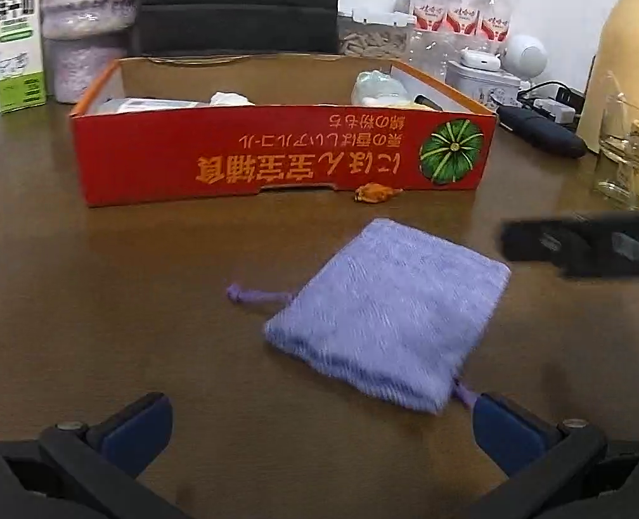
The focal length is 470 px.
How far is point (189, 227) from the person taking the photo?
0.995 ft

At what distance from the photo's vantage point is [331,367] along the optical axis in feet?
0.670

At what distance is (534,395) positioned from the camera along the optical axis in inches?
8.03

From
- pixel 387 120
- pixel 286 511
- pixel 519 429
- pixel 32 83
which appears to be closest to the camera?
pixel 519 429

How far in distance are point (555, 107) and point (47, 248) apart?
2.419 feet

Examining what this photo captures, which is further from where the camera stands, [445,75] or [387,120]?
[445,75]

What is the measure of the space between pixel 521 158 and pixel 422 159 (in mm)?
202

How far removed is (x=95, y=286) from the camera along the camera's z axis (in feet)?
0.806

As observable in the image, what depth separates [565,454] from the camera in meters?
0.078

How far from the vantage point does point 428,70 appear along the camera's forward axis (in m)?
0.690

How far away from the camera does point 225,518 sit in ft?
0.478

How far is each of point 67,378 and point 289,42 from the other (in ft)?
1.701

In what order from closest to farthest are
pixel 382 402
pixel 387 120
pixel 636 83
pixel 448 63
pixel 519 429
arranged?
pixel 519 429
pixel 382 402
pixel 387 120
pixel 636 83
pixel 448 63

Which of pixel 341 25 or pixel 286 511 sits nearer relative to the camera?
pixel 286 511

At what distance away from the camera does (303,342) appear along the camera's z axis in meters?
0.211

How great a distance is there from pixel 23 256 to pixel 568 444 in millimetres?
305

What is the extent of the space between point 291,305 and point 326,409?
0.062 metres

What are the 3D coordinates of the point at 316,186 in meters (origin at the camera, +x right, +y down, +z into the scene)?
(-0.002, -0.056, 0.364)

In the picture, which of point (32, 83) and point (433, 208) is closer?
point (433, 208)

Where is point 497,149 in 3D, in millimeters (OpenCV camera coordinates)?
(204, -128, 510)

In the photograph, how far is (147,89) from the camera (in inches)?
18.93

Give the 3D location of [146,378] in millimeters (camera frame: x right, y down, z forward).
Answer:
(-77, 52, 196)

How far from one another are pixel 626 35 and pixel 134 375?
0.655m
